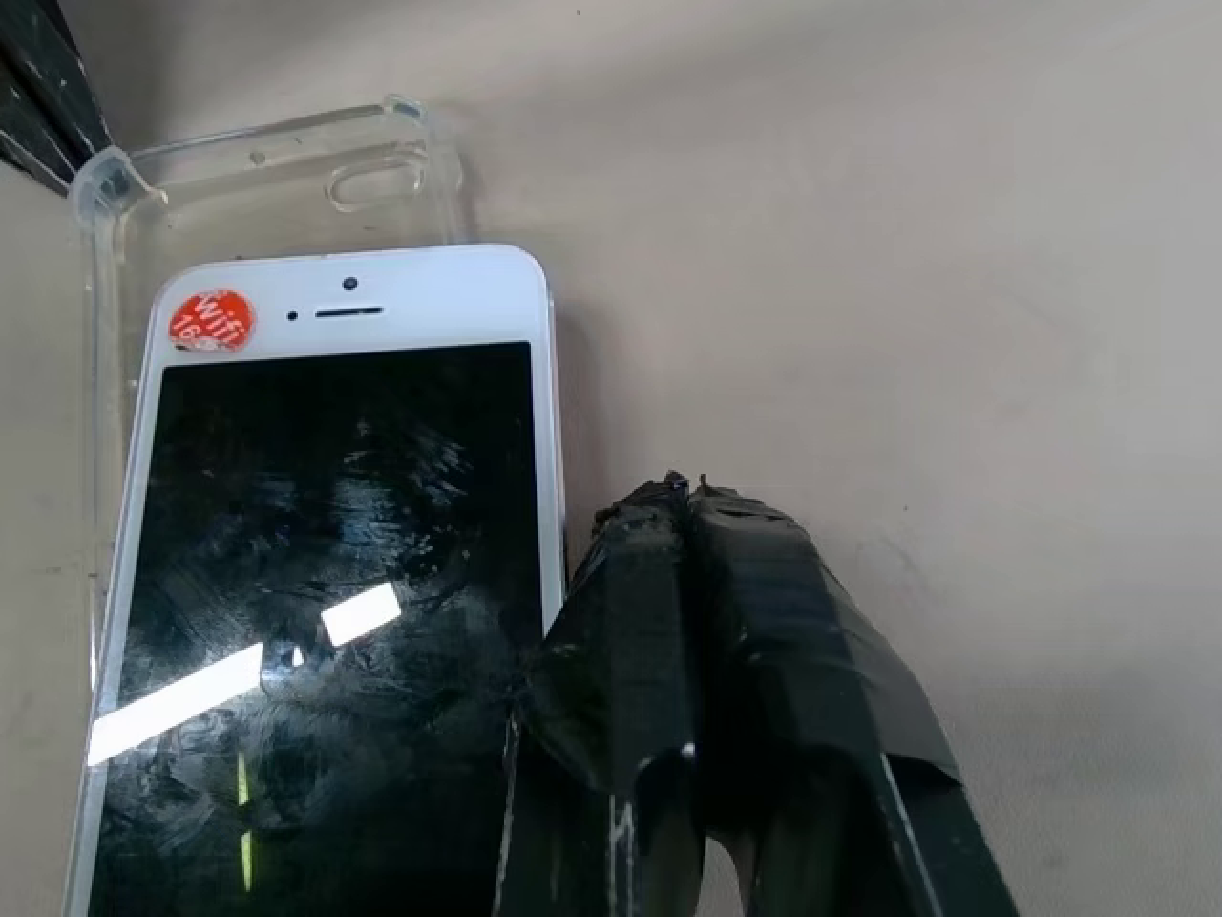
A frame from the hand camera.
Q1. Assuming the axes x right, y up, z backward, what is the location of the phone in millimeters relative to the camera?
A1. [-35, -16, -99]

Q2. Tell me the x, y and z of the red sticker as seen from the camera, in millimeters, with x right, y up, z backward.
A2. [-59, 21, -114]

